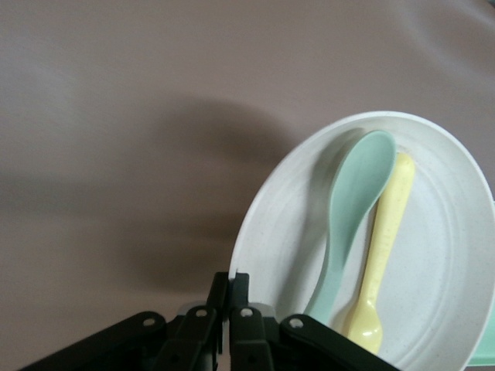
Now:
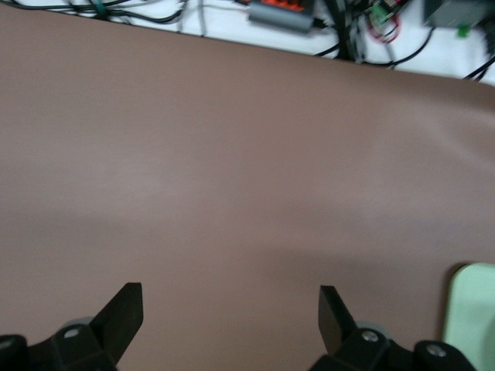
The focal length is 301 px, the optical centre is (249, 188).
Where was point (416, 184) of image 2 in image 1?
[351, 79]
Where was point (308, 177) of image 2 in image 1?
[202, 50]
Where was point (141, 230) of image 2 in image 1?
out of view
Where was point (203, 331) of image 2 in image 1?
[33, 280]
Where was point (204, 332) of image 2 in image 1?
[36, 281]
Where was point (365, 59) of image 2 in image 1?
out of view
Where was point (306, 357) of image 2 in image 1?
[191, 301]
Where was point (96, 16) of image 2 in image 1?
out of view
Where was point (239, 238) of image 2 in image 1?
[86, 142]
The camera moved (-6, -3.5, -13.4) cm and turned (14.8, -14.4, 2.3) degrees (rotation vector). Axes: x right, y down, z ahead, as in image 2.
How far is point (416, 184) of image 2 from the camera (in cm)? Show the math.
Match in image 1: (351, 79)
Lens distortion: small
With the camera's turn undone = (351, 79) rotated by (-14.8, 14.4, -2.3) degrees = (432, 148)
Parallax in y = 148 − 184 = -36 px
Pixels from centre = 148 − 188 = -40 px
Depth = (focal length × move down − pixels from centre × move ahead) ÷ parallax = (301 × (-3.5) − (-40) × (-13.4)) ÷ (-36) = (-1053.5 − 536) ÷ (-36) = -1589.5 ÷ (-36) = 44.2 cm
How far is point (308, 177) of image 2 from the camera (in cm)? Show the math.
Match in image 1: (202, 50)
Lens distortion: small
With the camera's turn undone = (202, 50) rotated by (-14.8, 14.4, -2.3) degrees = (276, 137)
Parallax in y = 137 − 177 = -40 px
Pixels from centre = 137 − 188 = -51 px
Depth = (focal length × move down − pixels from centre × move ahead) ÷ parallax = (301 × (-3.5) − (-51) × (-13.4)) ÷ (-40) = (-1053.5 − 683.4) ÷ (-40) = -1736.9 ÷ (-40) = 43.4 cm
